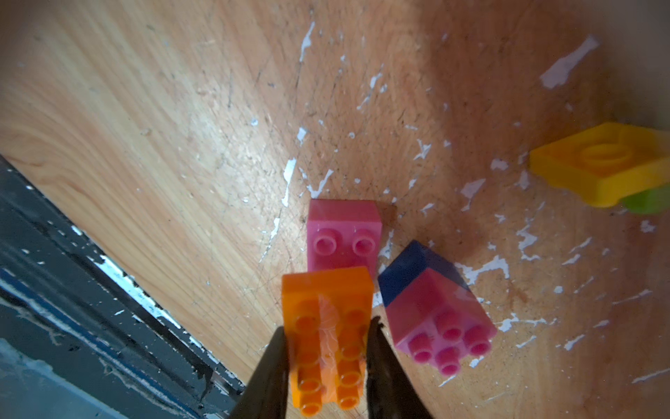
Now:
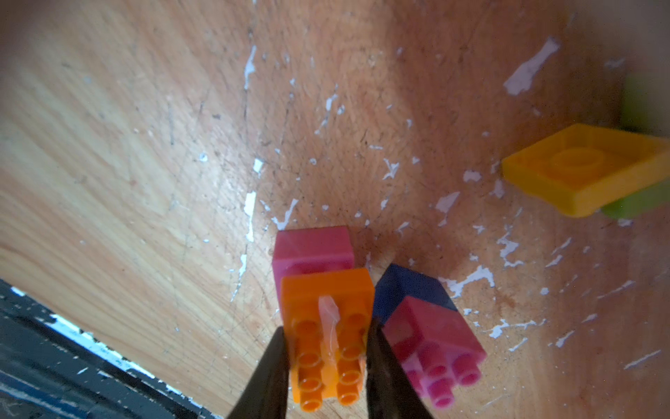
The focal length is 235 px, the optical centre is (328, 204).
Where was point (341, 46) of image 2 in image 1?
[391, 29]
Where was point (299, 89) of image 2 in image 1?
[348, 66]
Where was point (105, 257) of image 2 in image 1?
[156, 206]
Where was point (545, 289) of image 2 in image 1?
[560, 288]
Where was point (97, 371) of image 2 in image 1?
[132, 314]
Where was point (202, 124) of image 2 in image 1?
[257, 90]
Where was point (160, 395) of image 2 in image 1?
[183, 345]
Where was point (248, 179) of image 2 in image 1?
[291, 147]
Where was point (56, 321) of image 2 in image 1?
[104, 262]
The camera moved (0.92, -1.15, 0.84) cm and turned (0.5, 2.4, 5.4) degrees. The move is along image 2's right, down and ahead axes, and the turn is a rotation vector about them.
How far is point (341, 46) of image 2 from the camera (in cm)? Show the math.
In image 1: (391, 29)
Lens distortion: small, but non-square pixels can throw off triangulation
Estimated depth ≈ 7.7 cm
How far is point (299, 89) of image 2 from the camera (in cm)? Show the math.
In image 1: (348, 66)
Lens distortion: small, but non-square pixels can throw off triangulation
Estimated depth ≈ 8.1 cm
